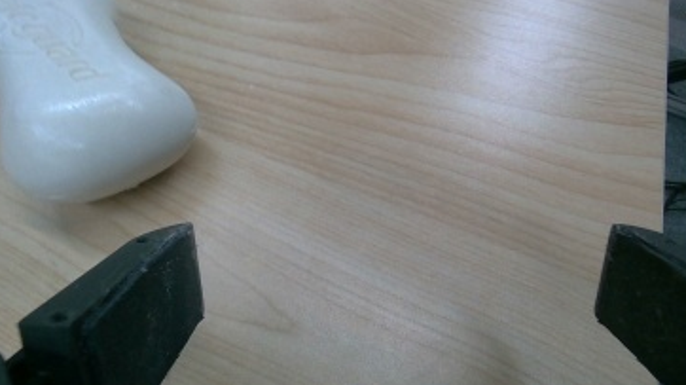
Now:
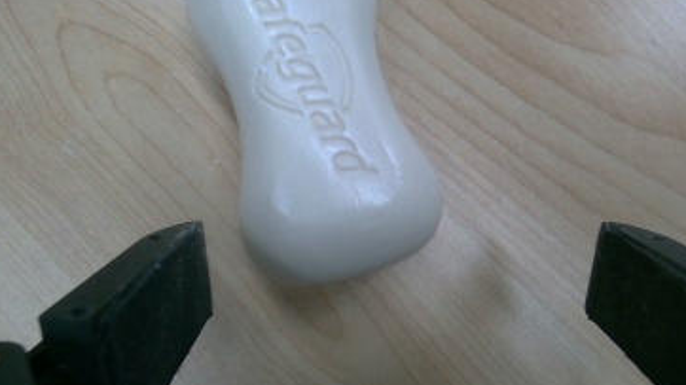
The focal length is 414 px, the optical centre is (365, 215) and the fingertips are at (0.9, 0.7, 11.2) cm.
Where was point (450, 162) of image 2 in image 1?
[216, 106]
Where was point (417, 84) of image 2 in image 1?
[178, 67]
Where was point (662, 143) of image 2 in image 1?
[382, 58]
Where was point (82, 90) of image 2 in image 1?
out of view
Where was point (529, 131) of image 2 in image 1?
[278, 74]
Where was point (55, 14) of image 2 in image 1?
out of view
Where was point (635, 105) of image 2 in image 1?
[353, 42]
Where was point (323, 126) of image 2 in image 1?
[59, 57]
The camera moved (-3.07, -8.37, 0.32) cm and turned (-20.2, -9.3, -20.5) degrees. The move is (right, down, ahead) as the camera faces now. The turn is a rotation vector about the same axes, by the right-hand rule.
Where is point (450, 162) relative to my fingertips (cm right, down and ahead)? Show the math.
Same point in image 1: (216, 106)
Lens distortion: small
Corrected for the turn = (216, 106) rotated by (20.2, 9.3, 20.5) degrees = (349, -107)
Parallax in y = -107 − 162 = -269 px
Pixels from centre = -107 − 215 = -322 px
Depth = (focal length × move down − pixels from centre × move ahead) ÷ parallax = (414 × (-8.37) − (-322) × 0.32) ÷ (-269) = (-3465.18 − (-103.04)) ÷ (-269) = -3362.14 ÷ (-269) = 12.5 cm
Right of the camera = (x − centre x) × depth ÷ focal length = (450 − 365) × 12.5 ÷ 414 = 2.6 cm
Down from the camera = (y − centre y) × depth ÷ focal length = (162 − 215) × 12.5 ÷ 414 = -1.6 cm
Offset = (right, down, depth) − fingertips = (2.6, -1.6, 12.5) − (0.9, 0.7, 11.2) = (1.7, -2.3, 1.3) cm
If I closed now, would that point be between the fingertips? no
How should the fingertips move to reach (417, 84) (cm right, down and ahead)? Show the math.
Same point in image 1: (178, 67)
Lens distortion: small
Corrected for the turn = (178, 67) rotated by (20.2, 9.3, 20.5) degrees = (321, -174)
Parallax in y = -174 − 84 = -258 px
Pixels from centre = -174 − 215 = -389 px
Depth = (focal length × move down − pixels from centre × move ahead) ÷ parallax = (414 × (-8.37) − (-389) × 0.32) ÷ (-258) = (-3465.18 − (-124.48)) ÷ (-258) = -3340.7 ÷ (-258) = 12.9 cm
Right of the camera = (x − centre x) × depth ÷ focal length = (417 − 365) × 12.9 ÷ 414 = 1.6 cm
Down from the camera = (y − centre y) × depth ÷ focal length = (84 − 215) × 12.9 ÷ 414 = -4.1 cm
Offset = (right, down, depth) − fingertips = (1.6, -4.1, 12.9) − (0.9, 0.7, 11.2) = (0.7, -4.8, 1.7) cm
If I closed now, would that point be between the fingertips? no
